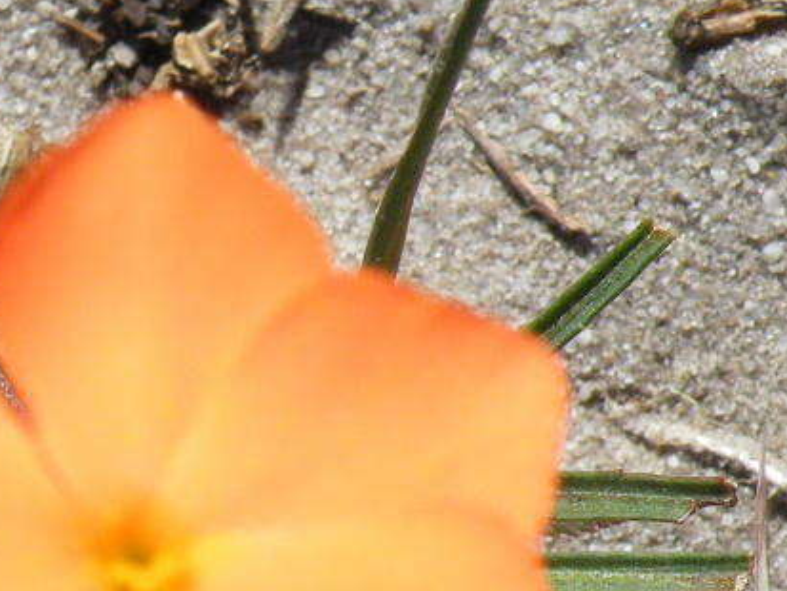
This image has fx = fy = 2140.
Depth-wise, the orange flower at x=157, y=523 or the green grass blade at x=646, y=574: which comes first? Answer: The orange flower
